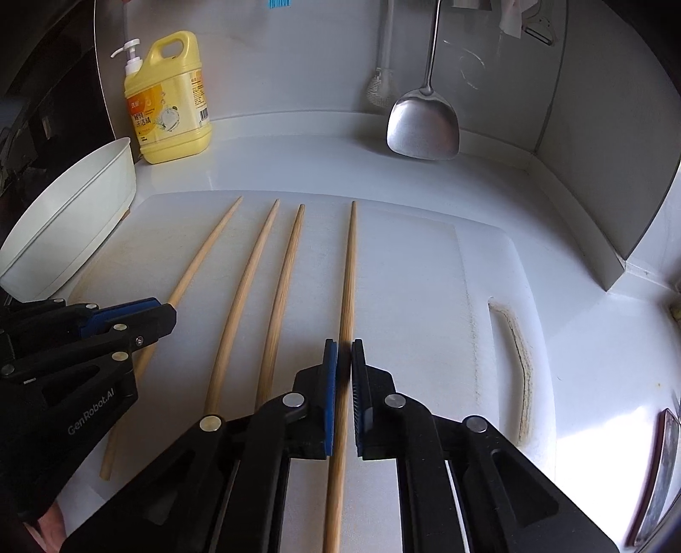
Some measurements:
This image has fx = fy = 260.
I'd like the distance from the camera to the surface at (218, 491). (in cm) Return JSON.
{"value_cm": 4.7}

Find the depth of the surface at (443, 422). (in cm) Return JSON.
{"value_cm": 7.1}

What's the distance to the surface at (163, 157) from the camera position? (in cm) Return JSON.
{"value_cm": 31.4}

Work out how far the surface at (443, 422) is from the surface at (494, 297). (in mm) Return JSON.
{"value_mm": 118}

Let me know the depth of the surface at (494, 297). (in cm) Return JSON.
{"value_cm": 15.7}

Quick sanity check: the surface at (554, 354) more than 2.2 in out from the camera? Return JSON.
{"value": true}

